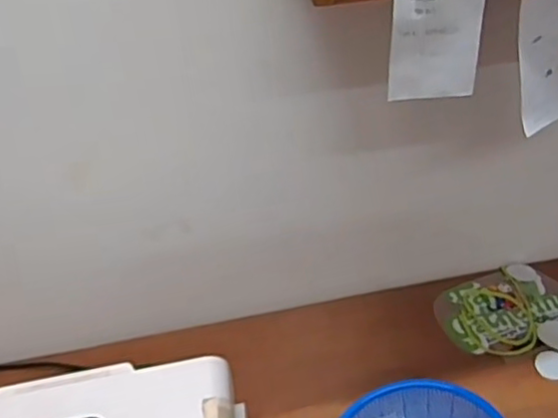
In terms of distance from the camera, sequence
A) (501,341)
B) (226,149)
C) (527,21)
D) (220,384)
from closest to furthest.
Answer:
(527,21) < (220,384) < (501,341) < (226,149)

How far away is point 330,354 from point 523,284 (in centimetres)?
36.2

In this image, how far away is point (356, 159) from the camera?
1069 millimetres

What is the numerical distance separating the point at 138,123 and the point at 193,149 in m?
0.112

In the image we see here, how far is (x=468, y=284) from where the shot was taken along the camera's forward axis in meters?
1.115

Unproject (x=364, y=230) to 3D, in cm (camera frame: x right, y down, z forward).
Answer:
(15.5, 3.9, 114.2)

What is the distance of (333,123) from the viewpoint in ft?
3.401

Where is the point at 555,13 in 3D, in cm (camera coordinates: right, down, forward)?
(23.7, -16.9, 52.6)

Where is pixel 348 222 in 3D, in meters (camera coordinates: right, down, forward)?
(0.126, 0.025, 1.140)

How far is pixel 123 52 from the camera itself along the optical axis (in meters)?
1.095

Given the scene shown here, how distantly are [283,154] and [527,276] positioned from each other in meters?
0.482

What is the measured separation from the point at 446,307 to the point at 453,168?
24.6cm

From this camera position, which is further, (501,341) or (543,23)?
(501,341)

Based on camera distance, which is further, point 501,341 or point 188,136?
point 188,136

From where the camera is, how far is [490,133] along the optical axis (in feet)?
3.168

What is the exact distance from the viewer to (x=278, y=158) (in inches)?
43.26

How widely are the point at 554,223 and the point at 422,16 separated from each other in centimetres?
69.1

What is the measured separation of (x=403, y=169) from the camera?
1059mm

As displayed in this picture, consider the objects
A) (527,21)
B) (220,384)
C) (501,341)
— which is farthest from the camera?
(501,341)

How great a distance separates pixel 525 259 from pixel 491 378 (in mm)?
264

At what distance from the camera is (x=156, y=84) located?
111.8 cm

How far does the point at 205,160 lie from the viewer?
3.702 ft

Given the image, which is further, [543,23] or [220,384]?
[220,384]
